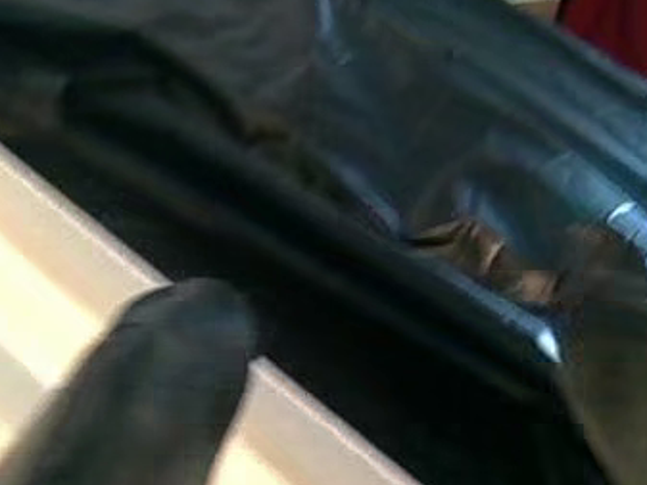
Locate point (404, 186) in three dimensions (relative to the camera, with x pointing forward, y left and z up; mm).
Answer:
(357, -37, 25)

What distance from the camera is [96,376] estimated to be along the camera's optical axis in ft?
0.241

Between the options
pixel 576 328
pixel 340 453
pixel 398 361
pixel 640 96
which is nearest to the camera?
pixel 576 328

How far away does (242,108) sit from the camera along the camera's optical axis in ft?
1.176

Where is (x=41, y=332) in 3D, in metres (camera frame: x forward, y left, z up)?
(0.222, 0.080, -0.026)

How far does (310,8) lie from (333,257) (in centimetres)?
24.1

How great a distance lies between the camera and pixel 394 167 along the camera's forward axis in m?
0.369

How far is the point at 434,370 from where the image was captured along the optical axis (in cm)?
28.7

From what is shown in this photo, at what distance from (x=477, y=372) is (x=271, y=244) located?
0.096 metres

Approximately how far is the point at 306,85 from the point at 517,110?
0.151 meters

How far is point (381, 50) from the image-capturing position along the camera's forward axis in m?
0.482

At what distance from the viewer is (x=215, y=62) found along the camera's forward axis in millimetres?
388

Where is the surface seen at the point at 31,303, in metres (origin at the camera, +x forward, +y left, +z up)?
(0.229, 0.085, -0.018)

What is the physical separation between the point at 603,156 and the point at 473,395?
0.806 feet

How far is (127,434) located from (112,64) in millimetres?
331

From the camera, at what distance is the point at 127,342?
0.079m

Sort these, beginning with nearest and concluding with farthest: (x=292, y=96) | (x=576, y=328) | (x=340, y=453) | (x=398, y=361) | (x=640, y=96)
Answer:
(x=576, y=328)
(x=340, y=453)
(x=398, y=361)
(x=292, y=96)
(x=640, y=96)

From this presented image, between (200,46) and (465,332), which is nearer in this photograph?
(465,332)

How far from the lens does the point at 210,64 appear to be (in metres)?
0.383

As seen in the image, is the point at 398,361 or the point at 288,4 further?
the point at 288,4

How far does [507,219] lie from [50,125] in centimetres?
20.9

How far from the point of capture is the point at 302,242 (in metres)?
0.316

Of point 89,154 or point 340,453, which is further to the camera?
point 89,154
